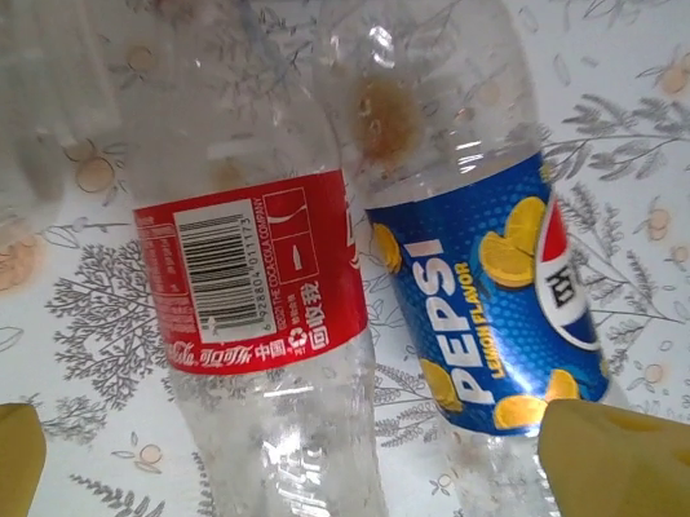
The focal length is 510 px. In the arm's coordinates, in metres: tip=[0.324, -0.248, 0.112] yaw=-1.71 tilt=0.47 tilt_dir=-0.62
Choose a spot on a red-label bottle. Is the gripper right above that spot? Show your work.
Red-label bottle: pixel (252, 272)
Spot straight below the gripper: (261, 376)
Error right in the picture ≈ -0.002 m
Error up in the picture ≈ 0.026 m
Picture right, in the arm's axes = (cos(yaw), sin(yaw)) = (cos(-1.71), sin(-1.71)) = (-0.139, -0.990)
Picture up, in the arm's axes = (-sin(yaw), cos(yaw)) = (0.990, -0.139)
Move = error right × picture right + error up × picture up = -0.002 × (-0.139, -0.990) + 0.026 × (0.990, -0.139) = (0.026, -0.002) m
Goal = tip + move = (0.324, -0.248) + (0.026, -0.002) = (0.350, -0.250) m
Length of the move = √(0.026² + (-0.002)²) = 0.026 m
Lined up (within 0.02 m)? 0.026 ≥ 0.02, so no
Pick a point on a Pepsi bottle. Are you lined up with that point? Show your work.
Pepsi bottle: pixel (483, 305)
Spot straight below the gripper: (261, 376)
Error right in the picture ≈ 0.066 m
Error up in the picture ≈ 0.013 m
Picture right, in the arm's axes = (cos(yaw), sin(yaw)) = (cos(-1.71), sin(-1.71)) = (-0.139, -0.990)
Picture up, in the arm's axes = (-sin(yaw), cos(yaw)) = (0.990, -0.139)
Move = error right × picture right + error up × picture up = 0.066 × (-0.139, -0.990) + 0.013 × (0.990, -0.139) = (0.004, -0.067) m
Goal = tip + move = (0.324, -0.248) + (0.004, -0.067) = (0.328, -0.315) m
Length of the move = √(0.004² + (-0.067)²) = 0.067 m
Lined up (within 0.02 m)? 0.067 ≥ 0.02, so no
